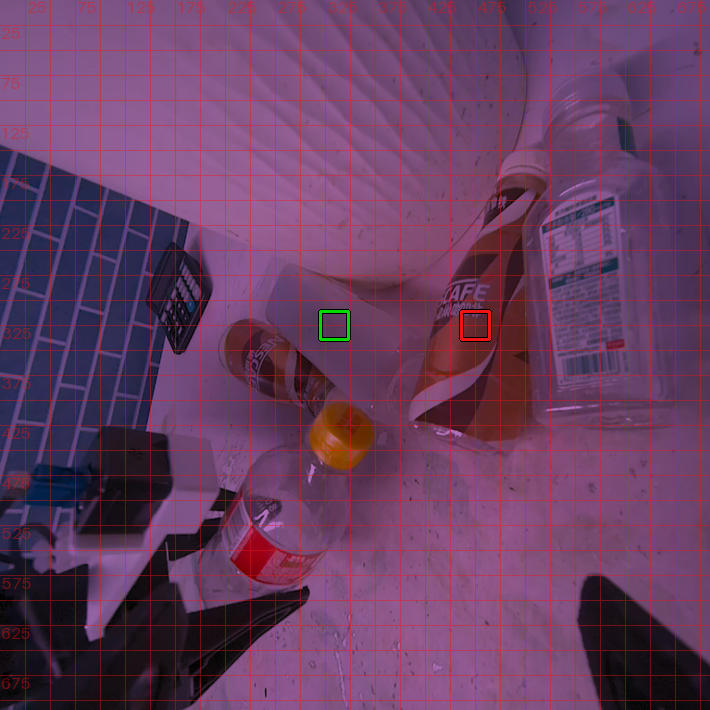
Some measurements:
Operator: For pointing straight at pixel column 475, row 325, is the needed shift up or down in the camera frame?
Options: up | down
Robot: up
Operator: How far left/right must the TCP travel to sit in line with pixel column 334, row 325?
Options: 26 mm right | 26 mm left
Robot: 26 mm left
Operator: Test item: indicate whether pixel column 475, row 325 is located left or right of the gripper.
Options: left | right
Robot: right
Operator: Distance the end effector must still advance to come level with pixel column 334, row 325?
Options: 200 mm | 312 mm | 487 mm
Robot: 200 mm
